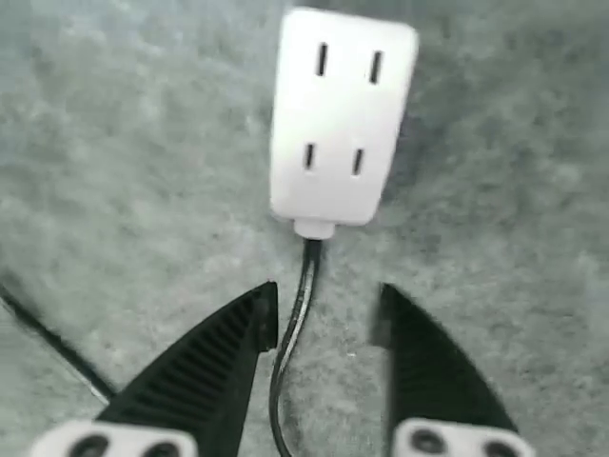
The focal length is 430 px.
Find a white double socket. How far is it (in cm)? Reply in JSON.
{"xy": [340, 120], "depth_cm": 9.9}
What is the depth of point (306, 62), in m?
0.094
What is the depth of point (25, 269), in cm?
14.2
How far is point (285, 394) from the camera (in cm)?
16.1
